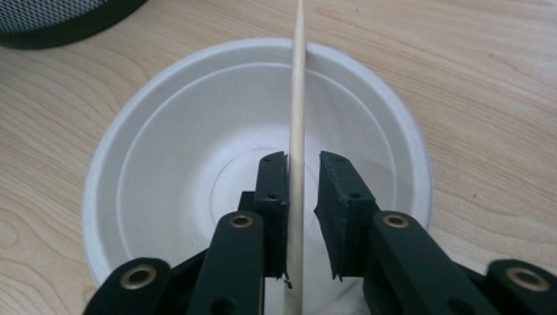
less depth (the surface at (71,156) vs the surface at (352,131)): surface at (352,131)
closer to camera (the surface at (393,75) vs the surface at (363,97)): surface at (363,97)
range to the shallow round white paper bowl near (163,163) (cm): 14.4
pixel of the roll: roll not found
